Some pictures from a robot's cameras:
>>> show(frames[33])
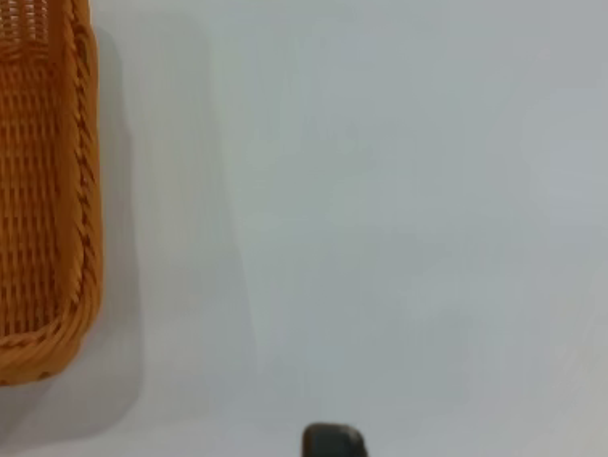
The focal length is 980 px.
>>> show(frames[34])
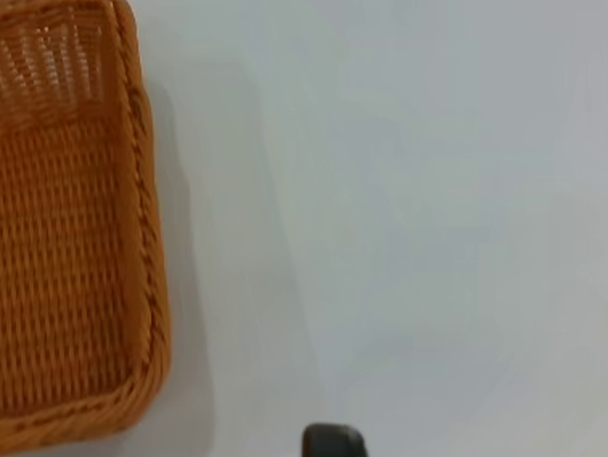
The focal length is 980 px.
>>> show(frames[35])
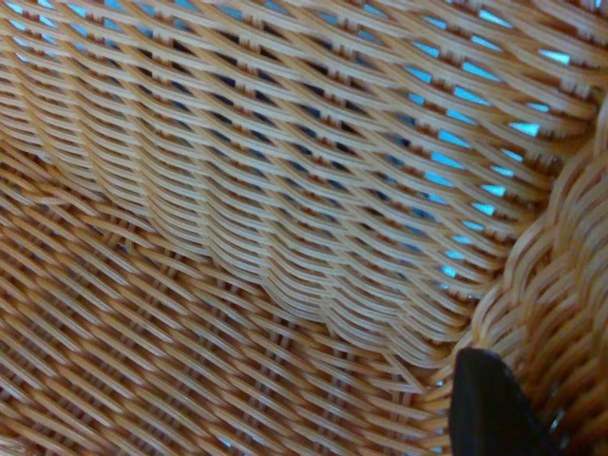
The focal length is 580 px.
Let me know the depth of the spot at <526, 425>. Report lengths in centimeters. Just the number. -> 9.6
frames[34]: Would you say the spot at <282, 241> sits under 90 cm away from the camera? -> Yes.
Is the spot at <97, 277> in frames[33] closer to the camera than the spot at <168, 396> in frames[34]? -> Yes.
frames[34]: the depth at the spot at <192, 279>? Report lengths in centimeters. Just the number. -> 56.6
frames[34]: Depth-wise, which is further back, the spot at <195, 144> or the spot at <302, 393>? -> spot at <195, 144>
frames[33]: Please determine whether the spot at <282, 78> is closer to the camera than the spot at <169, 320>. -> No.
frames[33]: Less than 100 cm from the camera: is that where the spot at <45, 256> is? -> Yes.
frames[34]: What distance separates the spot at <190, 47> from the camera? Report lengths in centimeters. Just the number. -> 67.1
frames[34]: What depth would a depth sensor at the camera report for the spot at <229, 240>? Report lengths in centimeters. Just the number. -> 57.9
